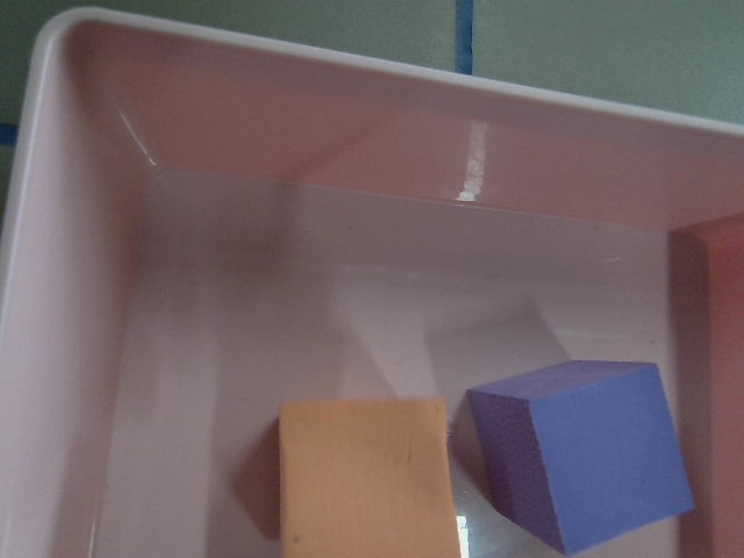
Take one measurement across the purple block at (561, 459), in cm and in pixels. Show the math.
Real span ≈ 8.1 cm
Opposite edges: (490, 479), (674, 429)
Apparent span = √((674 − 490)² + (479 − 429)²) = 191 px
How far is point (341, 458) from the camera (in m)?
0.191
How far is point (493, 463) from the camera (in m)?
0.250
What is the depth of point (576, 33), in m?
0.312
